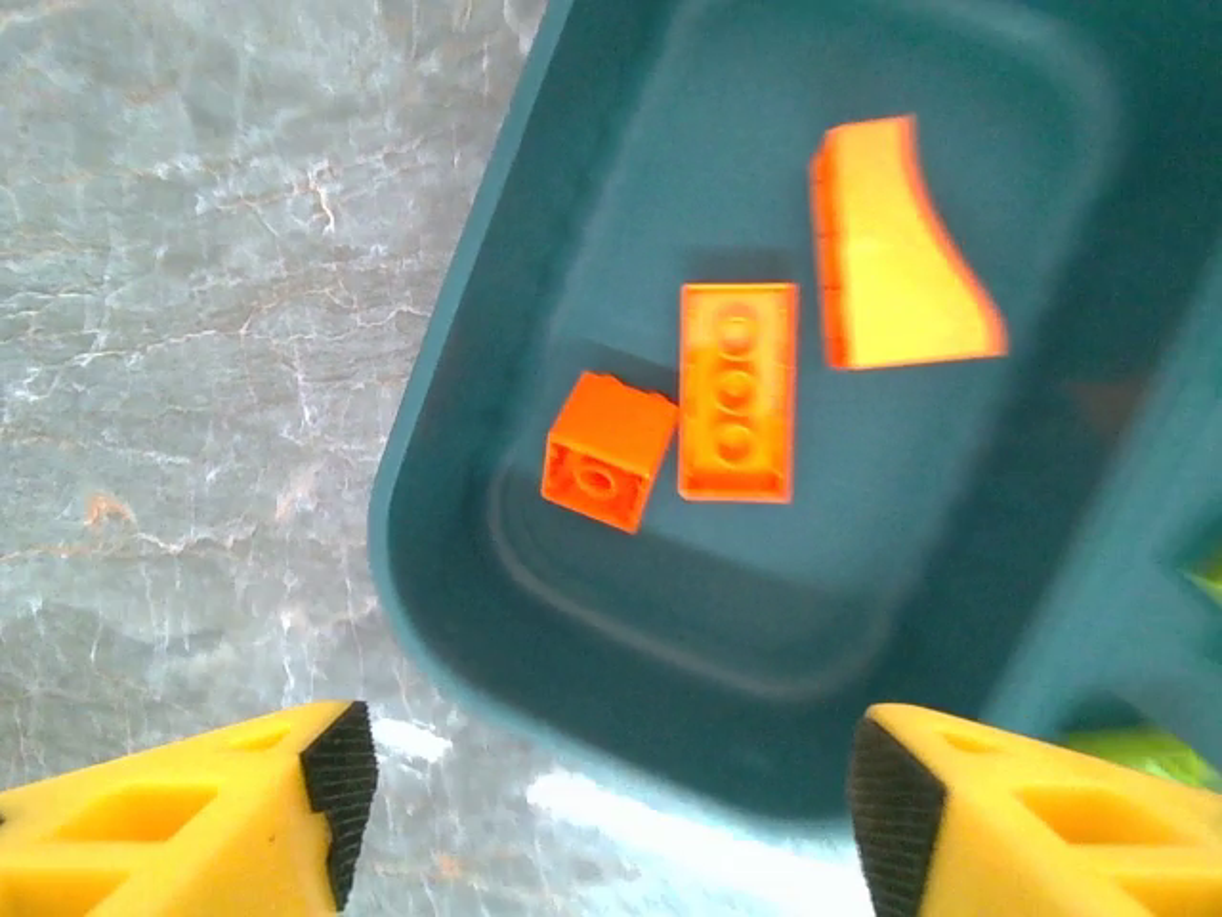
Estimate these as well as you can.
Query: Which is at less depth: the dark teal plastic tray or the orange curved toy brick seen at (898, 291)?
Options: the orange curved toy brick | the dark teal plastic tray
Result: the orange curved toy brick
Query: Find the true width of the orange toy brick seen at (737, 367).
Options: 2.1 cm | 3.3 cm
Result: 3.3 cm
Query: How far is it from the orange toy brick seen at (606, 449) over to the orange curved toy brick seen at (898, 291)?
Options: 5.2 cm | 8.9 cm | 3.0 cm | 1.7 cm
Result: 8.9 cm
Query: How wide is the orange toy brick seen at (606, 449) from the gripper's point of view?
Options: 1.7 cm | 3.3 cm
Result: 3.3 cm
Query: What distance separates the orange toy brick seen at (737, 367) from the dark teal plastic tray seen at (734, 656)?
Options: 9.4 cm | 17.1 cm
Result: 9.4 cm
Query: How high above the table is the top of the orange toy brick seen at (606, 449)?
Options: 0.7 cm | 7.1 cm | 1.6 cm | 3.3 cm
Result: 3.3 cm
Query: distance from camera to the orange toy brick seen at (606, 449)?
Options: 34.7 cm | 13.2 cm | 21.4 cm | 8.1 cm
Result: 21.4 cm
